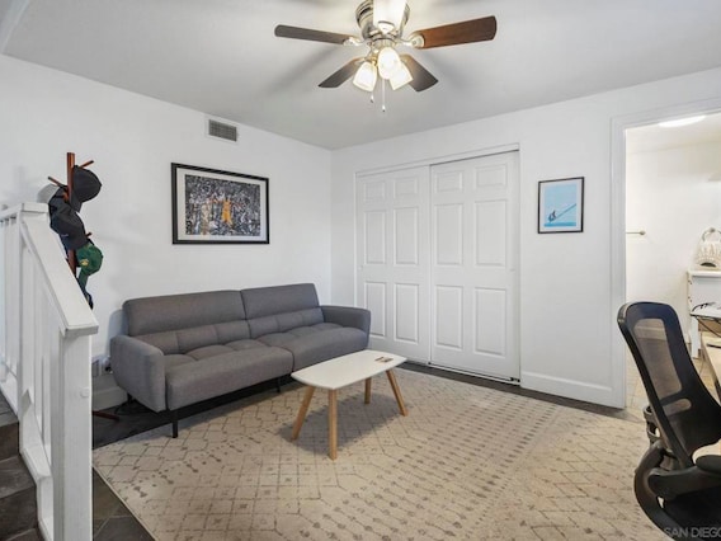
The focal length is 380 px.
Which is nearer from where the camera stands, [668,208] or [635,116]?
[635,116]

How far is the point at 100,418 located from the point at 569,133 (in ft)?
14.4

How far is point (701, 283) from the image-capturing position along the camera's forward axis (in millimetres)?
4376

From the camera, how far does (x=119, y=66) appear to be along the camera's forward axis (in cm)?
263

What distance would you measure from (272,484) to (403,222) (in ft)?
10.0

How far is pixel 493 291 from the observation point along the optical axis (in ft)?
12.5

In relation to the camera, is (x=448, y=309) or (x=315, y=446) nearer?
(x=315, y=446)

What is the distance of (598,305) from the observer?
3165 mm

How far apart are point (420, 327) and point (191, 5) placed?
344 centimetres

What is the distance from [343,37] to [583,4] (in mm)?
1270

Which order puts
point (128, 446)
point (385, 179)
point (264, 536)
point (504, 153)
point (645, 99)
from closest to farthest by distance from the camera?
point (264, 536) → point (128, 446) → point (645, 99) → point (504, 153) → point (385, 179)

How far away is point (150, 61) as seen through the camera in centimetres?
255

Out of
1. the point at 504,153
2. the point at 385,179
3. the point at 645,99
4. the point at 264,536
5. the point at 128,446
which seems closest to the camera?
the point at 264,536

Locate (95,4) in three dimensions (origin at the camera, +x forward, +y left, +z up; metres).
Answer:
(1.96, 1.39, 1.40)

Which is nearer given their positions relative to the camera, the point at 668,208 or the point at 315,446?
the point at 315,446

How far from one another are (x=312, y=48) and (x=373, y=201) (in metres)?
2.32

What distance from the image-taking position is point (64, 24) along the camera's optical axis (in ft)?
7.04

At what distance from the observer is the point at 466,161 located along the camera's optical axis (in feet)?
12.9

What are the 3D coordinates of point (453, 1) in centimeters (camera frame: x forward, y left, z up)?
(197, -48, 139)

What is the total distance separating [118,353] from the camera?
108 inches

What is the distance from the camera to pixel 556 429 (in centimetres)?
271

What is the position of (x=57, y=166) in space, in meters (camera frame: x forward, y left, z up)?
(2.71, 2.21, 0.75)

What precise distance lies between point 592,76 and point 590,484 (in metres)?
2.73
